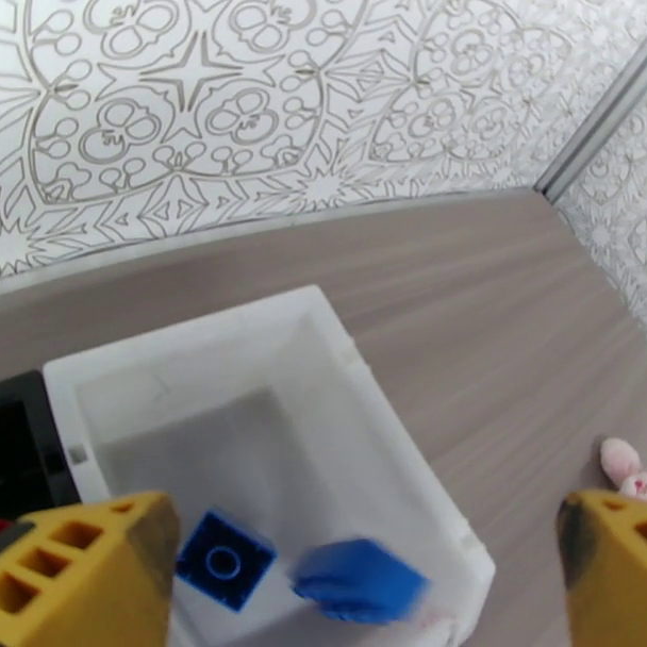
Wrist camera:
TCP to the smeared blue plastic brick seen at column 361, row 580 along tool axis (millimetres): 12
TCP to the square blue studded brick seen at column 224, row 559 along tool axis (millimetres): 25
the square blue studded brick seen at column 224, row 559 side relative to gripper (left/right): left
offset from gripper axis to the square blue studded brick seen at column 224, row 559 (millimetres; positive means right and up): -54, -66
